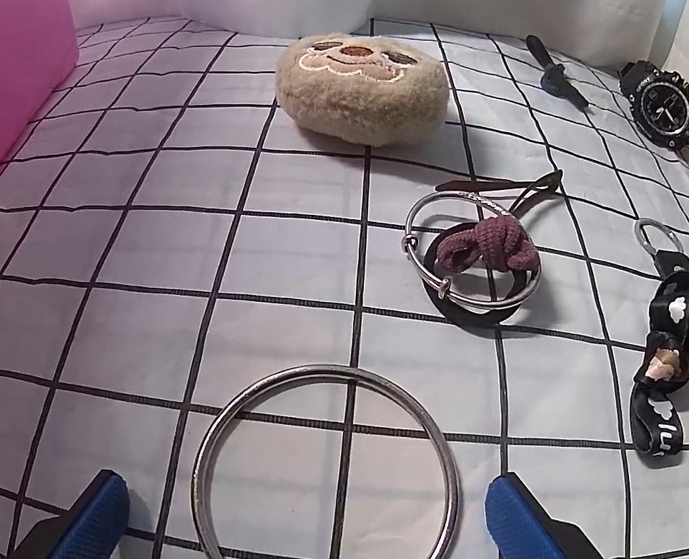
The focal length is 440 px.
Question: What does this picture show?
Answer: It shows an open gripper over a grid-patterned cloth scattered with small accessories, including a metal ring, a bangle with hair ties, a plush item, a strap and a watch.

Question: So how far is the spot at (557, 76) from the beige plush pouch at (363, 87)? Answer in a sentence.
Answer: My estimate is 7.3 in.

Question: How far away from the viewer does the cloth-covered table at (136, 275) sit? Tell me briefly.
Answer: Maybe 5.6 in.

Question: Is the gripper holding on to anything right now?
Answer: No, its blue-padded fingers are open and don't appear to be holding anything.

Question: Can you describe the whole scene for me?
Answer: A white cloth with a black grid pattern covers the surface, and several small items are spread over it. There is a plain metal ring near the front, a fuzzy beige plush item with a stitched face at the back, and a cluster of a silver bangle and hair ties in between. Along the right side are a black watch, a small dark object and a black strap with a metal ring, while something bright pink sits in the upper left corner.

